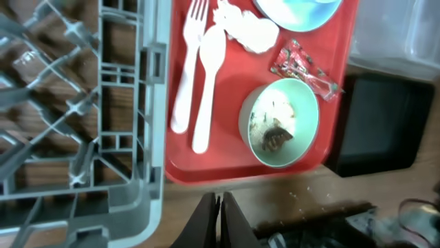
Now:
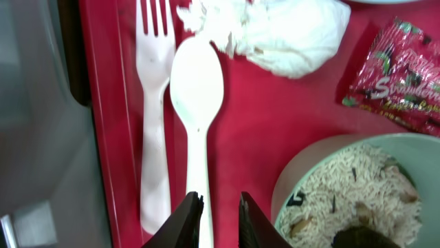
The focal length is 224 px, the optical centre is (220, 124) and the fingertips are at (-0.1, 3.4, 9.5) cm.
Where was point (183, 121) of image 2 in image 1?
[205, 67]
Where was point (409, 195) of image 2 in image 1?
[291, 115]
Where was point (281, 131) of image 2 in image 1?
[245, 80]
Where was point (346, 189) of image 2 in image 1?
[270, 111]
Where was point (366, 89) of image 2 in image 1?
[279, 65]
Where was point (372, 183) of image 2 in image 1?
[280, 109]
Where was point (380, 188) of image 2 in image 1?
[282, 111]
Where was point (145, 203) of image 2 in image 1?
[177, 111]
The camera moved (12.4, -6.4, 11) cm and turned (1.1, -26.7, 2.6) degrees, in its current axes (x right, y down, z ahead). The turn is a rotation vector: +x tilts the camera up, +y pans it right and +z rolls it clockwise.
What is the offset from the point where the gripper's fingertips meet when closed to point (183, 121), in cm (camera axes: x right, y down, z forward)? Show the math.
Match in image 1: (205, 67)
Lens distortion: small
Without the rotation = (205, 67) rotated by (-1.1, 26.7, -2.6) degrees = (311, 66)
Parallax in x = 311 - 183 = 128 px
Pixels from centre = 311 - 220 = 91 px
Depth = (focal length · move right - pixels from centre · move ahead) / parallax = (224 · 12.4 - 91 · 11) / 128 = (2777.6 - 1001) / 128 = 1776.6 / 128 = 13.9 cm
Right of the camera = (x - centre x) · depth / focal length = (183 - 220) · 13.9 / 224 = -2.3 cm
Down from the camera = (y - centre y) · depth / focal length = (121 - 124) · 13.9 / 224 = -0.2 cm
Offset = (right, down, depth) - fingertips = (-2.3, -0.2, 13.9) - (-0.1, 3.4, 9.5) = (-2.2, -3.6, 4.4) cm
Between the fingers? no
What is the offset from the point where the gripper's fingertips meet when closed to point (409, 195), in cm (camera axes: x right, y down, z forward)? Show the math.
Match in image 1: (291, 115)
Lens distortion: small
Without the rotation = (291, 115) rotated by (-1.1, 26.7, -2.6) degrees = (438, 110)
Parallax in y = 110 - 195 = -85 px
Pixels from centre = 110 - 124 = -14 px
Depth = (focal length · move down - pixels from centre · move ahead) / parallax = (224 · (-6.4) - (-14) · 11) / (-85) = (-1433.6 - (-154)) / (-85) = -1279.6 / (-85) = 15.1 cm
Right of the camera ≈ 12.9 cm
Down from the camera ≈ 4.9 cm
Offset = (right, down, depth) - fingertips = (12.9, 4.9, 15.1) - (-0.1, 3.4, 9.5) = (13.0, 1.5, 5.6) cm
Between the fingers? no
